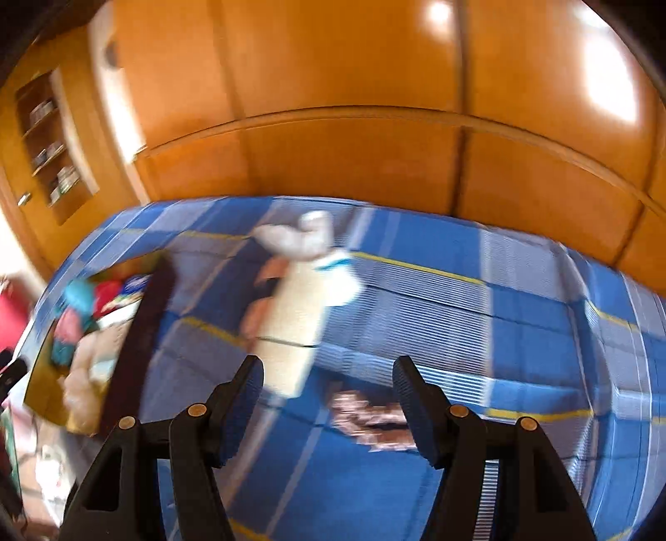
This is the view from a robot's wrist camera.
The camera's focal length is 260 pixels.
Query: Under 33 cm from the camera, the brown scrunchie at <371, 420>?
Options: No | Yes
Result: Yes
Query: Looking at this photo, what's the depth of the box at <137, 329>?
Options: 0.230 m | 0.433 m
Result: 0.230 m
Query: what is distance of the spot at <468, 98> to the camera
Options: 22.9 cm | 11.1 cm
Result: 22.9 cm
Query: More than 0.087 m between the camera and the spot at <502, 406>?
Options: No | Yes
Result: Yes
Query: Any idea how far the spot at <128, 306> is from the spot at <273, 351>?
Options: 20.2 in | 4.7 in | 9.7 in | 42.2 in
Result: 9.7 in
